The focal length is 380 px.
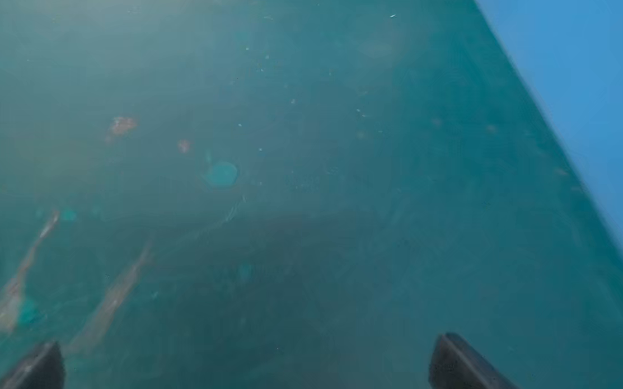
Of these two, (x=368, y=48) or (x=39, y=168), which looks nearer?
(x=39, y=168)

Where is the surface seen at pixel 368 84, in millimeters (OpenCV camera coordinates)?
(39, -76, 282)

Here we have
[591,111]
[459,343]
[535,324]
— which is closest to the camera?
[459,343]

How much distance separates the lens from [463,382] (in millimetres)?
96

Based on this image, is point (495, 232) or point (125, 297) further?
point (495, 232)

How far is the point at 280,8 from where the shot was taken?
0.296 meters

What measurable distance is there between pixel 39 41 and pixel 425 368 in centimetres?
29.3

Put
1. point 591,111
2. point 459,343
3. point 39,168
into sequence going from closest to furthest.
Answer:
point 459,343 → point 39,168 → point 591,111

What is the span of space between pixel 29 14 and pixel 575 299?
0.381 meters

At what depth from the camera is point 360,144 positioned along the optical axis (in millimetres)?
256

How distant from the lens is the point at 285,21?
29.1 cm

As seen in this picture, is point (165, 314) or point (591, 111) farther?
point (591, 111)

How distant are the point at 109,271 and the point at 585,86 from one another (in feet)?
1.036

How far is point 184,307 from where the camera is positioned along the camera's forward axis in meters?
0.183

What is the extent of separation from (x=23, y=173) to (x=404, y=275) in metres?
0.216

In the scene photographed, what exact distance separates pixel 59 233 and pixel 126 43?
0.134 meters

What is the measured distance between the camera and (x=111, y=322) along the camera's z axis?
0.170 m

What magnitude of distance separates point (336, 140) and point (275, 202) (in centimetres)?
6.1

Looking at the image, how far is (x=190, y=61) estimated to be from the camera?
247mm

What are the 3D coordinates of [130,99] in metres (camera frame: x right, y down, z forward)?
(-0.116, -0.057, 0.220)

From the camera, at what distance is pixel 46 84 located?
0.207 meters

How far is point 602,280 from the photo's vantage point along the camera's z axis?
26.1 cm

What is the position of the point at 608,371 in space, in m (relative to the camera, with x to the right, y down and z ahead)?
(0.142, 0.080, 0.236)
